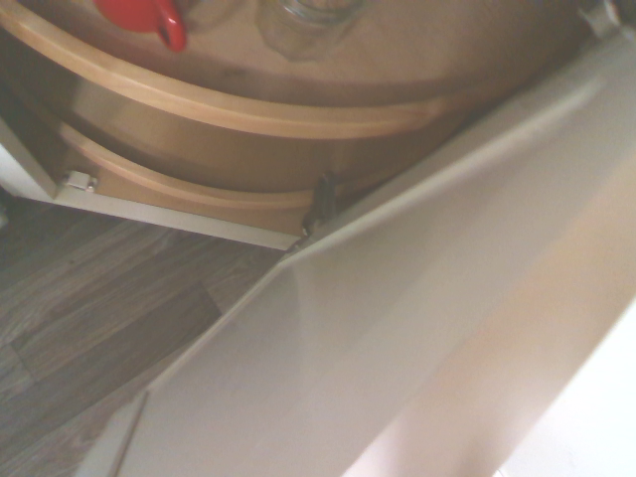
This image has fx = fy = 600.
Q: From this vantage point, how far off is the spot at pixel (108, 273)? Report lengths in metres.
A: 0.856
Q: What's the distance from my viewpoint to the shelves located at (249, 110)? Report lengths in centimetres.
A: 44.8
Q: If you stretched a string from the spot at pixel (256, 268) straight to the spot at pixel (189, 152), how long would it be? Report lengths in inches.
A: 8.6
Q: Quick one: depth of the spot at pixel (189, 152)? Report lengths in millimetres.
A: 772
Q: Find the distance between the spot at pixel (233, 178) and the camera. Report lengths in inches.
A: 30.9
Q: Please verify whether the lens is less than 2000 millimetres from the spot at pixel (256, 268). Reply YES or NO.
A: YES
